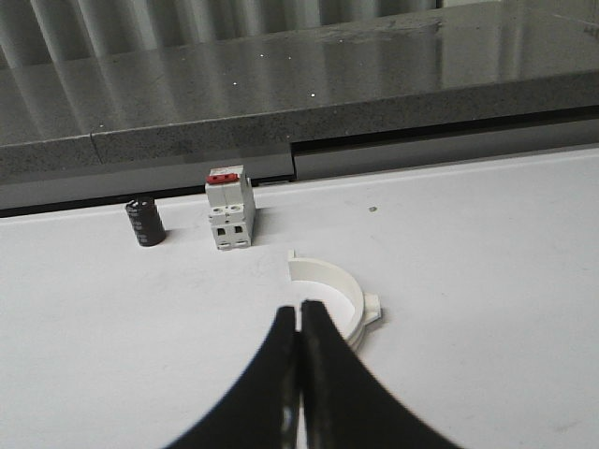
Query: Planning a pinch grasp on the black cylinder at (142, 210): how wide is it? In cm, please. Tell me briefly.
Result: The black cylinder at (142, 210) measures 2.8 cm across.
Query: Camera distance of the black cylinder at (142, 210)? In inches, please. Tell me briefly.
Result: From the lens, the black cylinder at (142, 210) is about 18.8 in away.
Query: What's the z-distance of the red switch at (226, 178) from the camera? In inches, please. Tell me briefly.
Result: The camera is separated from the red switch at (226, 178) by 17.9 in.
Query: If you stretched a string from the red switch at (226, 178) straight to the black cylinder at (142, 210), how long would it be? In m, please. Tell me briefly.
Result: The red switch at (226, 178) and the black cylinder at (142, 210) are 0.098 m apart.
